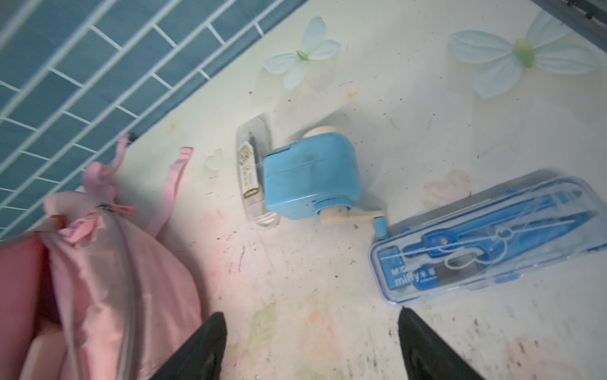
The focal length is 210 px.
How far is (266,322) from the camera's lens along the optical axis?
22.0 centimetres

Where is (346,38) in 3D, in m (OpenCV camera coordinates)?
(0.057, -0.188, 0.291)

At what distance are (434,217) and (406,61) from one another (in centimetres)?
16.8

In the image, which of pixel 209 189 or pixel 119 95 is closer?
pixel 209 189

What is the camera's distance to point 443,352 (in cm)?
6.6

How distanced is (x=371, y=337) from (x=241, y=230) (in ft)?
0.582

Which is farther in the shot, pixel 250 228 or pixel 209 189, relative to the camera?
pixel 209 189

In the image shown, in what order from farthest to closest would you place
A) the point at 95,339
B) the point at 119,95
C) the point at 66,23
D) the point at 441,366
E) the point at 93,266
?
the point at 119,95 → the point at 66,23 → the point at 93,266 → the point at 95,339 → the point at 441,366

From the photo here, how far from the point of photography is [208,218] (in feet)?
0.969

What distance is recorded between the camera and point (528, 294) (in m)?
0.149

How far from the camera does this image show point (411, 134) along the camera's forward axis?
0.219 meters

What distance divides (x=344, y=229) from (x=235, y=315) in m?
0.152

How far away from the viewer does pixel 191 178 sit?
1.094 ft

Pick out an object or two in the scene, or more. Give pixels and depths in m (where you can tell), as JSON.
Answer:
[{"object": "crank", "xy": [342, 217], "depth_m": 0.186}, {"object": "clear blue compass case", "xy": [486, 243]}, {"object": "bag", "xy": [98, 264], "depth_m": 0.224}, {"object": "small clear box", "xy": [252, 178]}]

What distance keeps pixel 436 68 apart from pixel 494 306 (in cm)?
21.6

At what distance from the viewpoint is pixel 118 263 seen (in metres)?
0.230

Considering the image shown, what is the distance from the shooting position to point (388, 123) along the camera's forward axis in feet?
0.761

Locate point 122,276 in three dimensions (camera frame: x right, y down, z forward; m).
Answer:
(-0.188, 0.084, 0.223)
